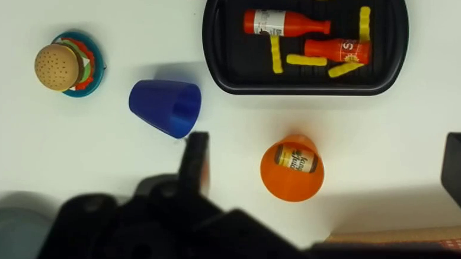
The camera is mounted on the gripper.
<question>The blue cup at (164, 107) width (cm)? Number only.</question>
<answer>6.8</answer>
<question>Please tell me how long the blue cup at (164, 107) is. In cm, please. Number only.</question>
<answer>10.1</answer>
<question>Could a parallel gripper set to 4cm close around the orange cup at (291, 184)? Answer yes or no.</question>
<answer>No</answer>
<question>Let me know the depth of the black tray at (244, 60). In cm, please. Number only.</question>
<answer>59.9</answer>
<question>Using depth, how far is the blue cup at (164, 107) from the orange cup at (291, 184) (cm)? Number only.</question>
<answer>19.1</answer>
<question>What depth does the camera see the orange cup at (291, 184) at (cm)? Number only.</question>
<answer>54.9</answer>
